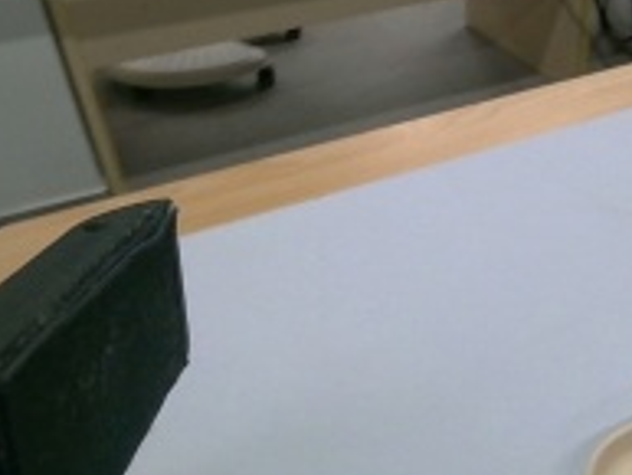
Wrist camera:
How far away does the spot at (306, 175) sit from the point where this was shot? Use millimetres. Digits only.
491
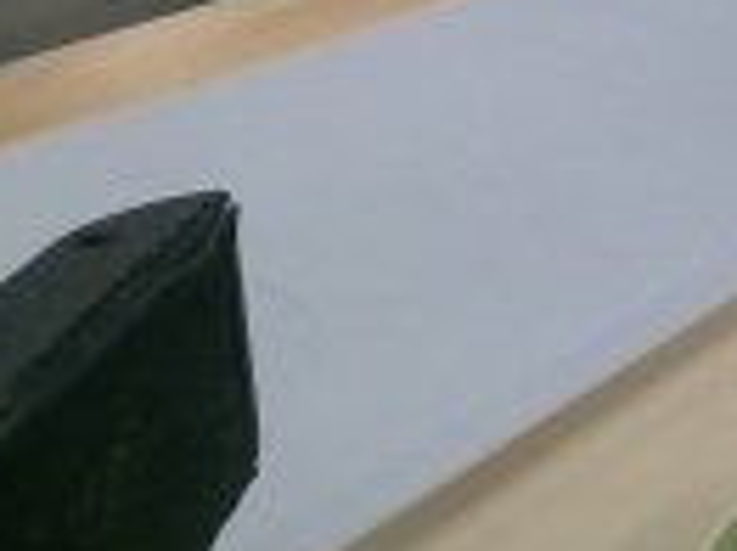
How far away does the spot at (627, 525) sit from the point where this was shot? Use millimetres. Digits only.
291
